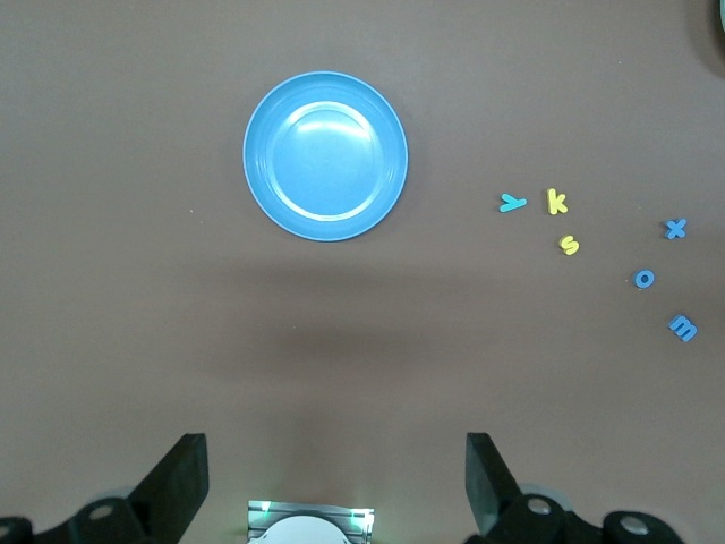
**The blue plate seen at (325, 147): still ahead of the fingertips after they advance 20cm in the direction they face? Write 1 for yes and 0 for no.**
1

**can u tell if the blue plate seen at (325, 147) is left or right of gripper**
I'd say left.

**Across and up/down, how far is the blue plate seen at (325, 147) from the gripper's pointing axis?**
The gripper should go 4.0cm to the left and 18.7cm up.

